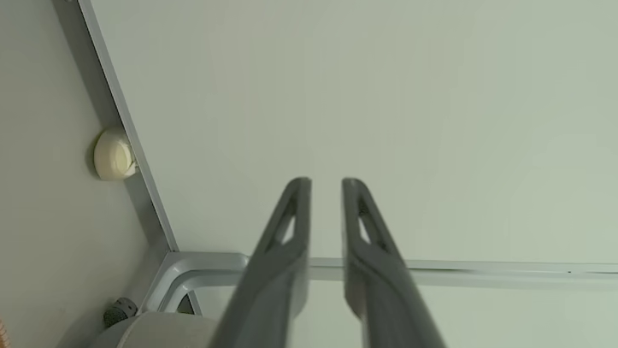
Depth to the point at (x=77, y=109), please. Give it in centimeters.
72.4 cm
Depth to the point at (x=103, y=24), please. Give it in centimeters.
64.7 cm
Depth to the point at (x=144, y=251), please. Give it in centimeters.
96.1 cm
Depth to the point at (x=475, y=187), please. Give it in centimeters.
75.8 cm
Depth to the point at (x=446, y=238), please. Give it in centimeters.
84.3 cm
